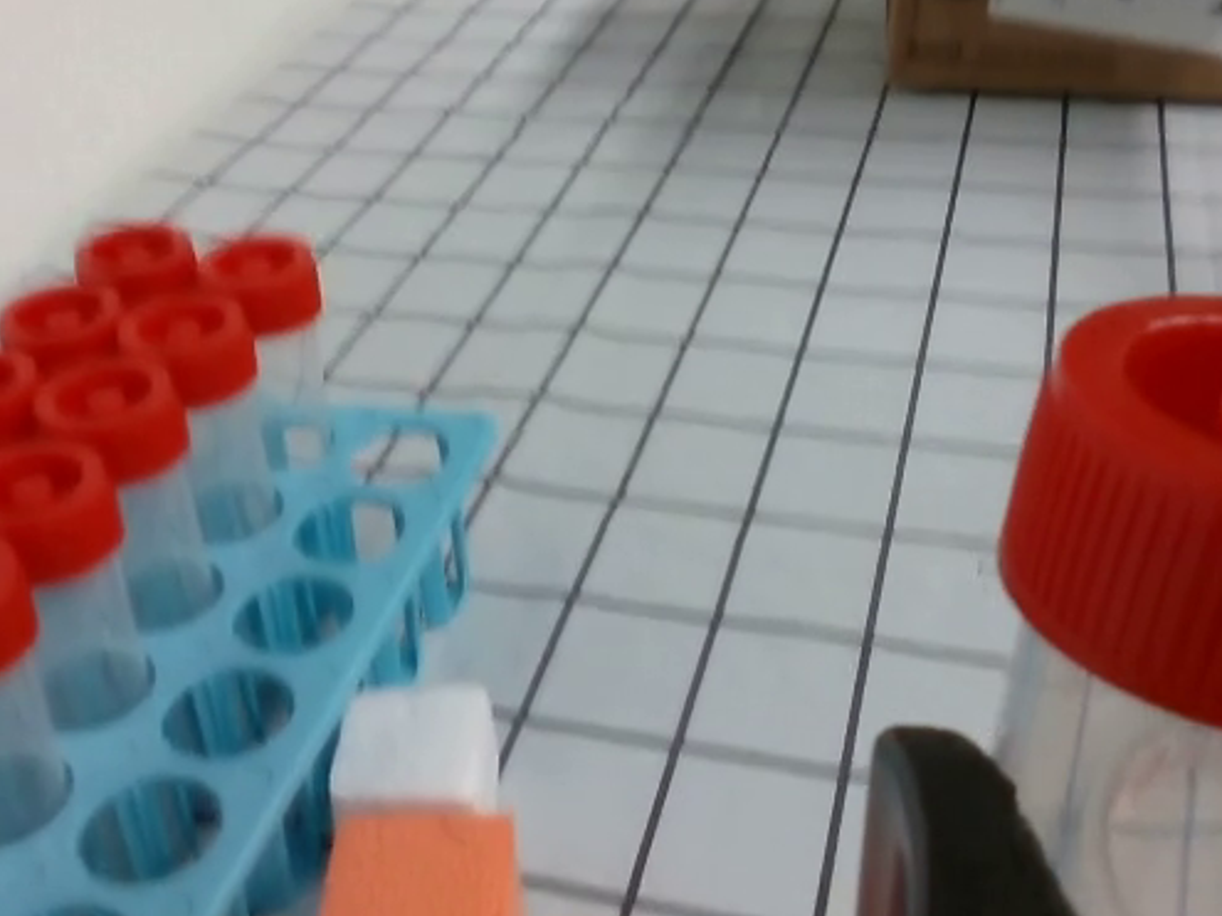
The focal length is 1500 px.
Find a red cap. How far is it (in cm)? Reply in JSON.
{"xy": [1171, 529], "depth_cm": 9.6}
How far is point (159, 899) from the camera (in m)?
0.275
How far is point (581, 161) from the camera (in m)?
0.683
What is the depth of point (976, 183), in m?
0.625
